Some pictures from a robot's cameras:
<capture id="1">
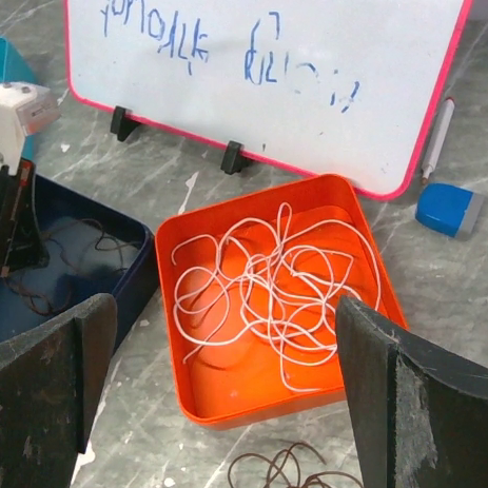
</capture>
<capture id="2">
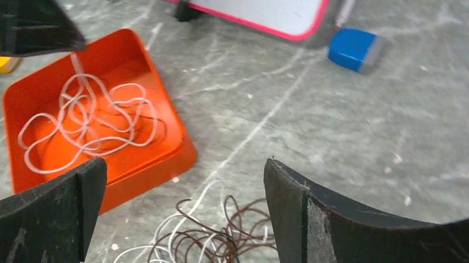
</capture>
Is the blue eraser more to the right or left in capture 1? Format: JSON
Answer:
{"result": "right"}
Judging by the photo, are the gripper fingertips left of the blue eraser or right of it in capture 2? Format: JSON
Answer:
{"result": "left"}
